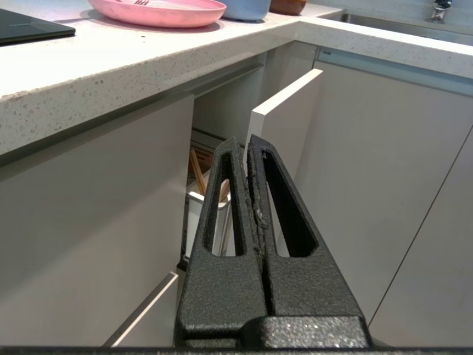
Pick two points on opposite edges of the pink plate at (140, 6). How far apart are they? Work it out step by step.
True size: about 17.8 cm
Opposite edges: (89, 2), (222, 14)
Size in pixels = sqrt((222 - 89)^2 + (14 - 2)^2) = 134 px
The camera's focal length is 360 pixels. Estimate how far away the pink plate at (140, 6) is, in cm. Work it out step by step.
Depth = focal length * true size / size in pixels = 360 * 17.8 / 134 = 47.8 cm
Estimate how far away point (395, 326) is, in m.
0.915
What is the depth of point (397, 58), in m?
0.651
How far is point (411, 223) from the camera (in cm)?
78.2
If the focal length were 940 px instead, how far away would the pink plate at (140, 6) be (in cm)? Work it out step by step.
Depth = focal length * true size / size in pixels = 940 * 17.8 / 134 = 124.9 cm
